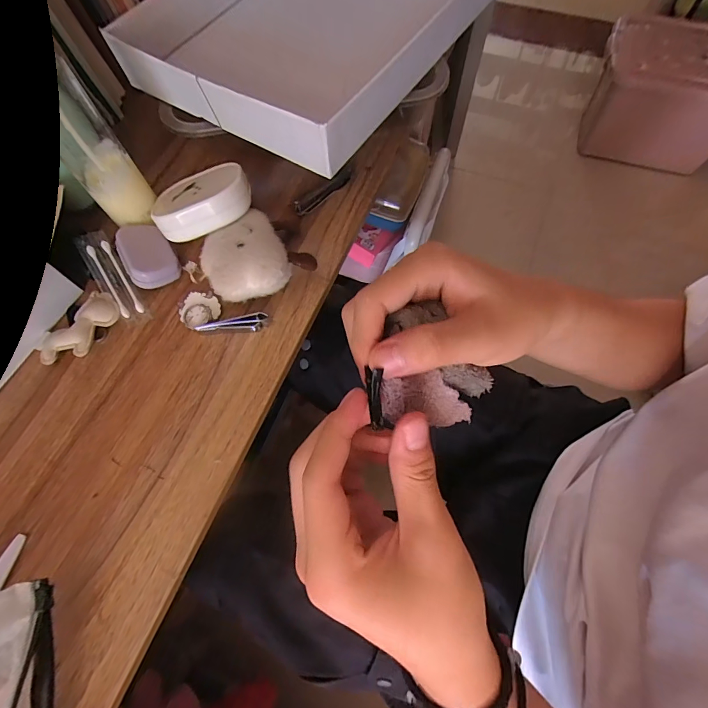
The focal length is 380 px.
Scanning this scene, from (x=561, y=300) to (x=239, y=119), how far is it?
27.1cm

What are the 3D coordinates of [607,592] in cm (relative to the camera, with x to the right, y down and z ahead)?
(20.2, 18.9, 30.1)

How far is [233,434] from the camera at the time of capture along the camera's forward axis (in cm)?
27.5

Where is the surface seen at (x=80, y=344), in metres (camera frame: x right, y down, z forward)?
(-0.210, -0.007, 0.290)

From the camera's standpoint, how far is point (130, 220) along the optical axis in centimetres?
32.1

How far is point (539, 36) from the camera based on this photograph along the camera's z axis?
175.9 cm

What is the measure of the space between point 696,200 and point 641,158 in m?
0.253

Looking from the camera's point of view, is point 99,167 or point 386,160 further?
point 386,160

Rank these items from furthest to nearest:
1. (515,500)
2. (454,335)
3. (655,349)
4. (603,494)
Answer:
(515,500)
(603,494)
(655,349)
(454,335)

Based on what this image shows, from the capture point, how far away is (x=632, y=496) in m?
0.314

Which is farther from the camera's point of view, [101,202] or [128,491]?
[101,202]

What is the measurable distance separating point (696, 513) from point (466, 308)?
0.210 meters

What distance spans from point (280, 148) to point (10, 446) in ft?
0.993

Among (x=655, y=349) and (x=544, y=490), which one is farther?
(x=544, y=490)

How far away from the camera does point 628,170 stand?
51.22 inches

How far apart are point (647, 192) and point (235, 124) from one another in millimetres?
1570

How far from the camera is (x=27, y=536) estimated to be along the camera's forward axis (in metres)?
0.255

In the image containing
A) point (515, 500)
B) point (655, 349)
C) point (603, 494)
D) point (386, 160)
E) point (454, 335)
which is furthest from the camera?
point (515, 500)

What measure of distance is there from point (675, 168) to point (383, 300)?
162.5cm

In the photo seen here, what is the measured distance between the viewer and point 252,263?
0.920 ft

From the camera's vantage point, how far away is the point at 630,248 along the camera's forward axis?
4.751 ft

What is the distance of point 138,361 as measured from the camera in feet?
0.984

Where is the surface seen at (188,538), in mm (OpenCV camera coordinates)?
(-110, 123, 252)
